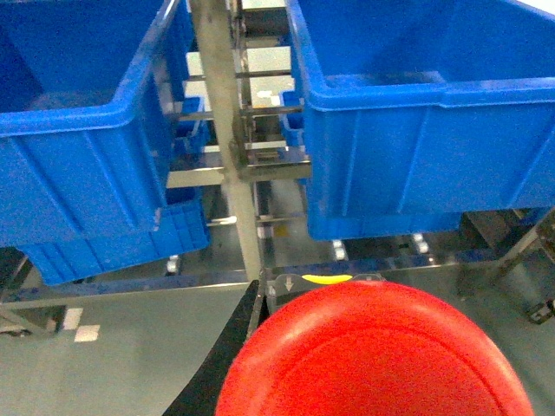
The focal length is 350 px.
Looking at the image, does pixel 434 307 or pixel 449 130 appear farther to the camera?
pixel 449 130

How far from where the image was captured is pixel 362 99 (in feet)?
1.031

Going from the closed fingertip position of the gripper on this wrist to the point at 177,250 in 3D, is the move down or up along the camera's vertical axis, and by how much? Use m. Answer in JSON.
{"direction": "down", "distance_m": 0.065}

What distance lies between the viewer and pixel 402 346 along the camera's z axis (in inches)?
2.36

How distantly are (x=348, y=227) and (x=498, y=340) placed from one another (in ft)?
1.927

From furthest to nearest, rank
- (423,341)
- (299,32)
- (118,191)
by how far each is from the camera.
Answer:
(299,32) > (118,191) > (423,341)

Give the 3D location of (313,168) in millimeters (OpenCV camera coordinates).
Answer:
(35, -58, 422)

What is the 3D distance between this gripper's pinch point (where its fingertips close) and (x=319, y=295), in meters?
0.032

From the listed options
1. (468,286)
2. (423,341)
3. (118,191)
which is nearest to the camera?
(423,341)

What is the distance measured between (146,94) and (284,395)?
1.345ft

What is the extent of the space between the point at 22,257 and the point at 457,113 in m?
1.112

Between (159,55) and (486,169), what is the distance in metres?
0.429

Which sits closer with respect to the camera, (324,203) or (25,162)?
(25,162)

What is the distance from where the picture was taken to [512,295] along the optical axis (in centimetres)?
113.3

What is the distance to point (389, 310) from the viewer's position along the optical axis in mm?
61

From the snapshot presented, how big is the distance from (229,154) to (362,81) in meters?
0.387

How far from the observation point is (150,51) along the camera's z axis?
419 millimetres

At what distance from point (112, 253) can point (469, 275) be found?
3.333ft

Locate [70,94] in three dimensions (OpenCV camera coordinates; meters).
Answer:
(-0.444, -0.257, 0.726)

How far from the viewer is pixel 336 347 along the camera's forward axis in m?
0.063

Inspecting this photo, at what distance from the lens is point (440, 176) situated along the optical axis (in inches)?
15.39

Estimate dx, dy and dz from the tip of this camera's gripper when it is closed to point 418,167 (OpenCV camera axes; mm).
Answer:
(137, -76, 280)

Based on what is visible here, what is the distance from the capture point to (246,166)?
1.784ft

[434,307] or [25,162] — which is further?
[25,162]

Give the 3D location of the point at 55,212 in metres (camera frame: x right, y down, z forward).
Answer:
(-0.254, -0.005, 0.386)

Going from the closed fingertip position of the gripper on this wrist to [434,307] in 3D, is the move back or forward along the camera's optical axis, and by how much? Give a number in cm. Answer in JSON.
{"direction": "back", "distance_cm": 3.6}

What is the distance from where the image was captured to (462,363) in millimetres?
58
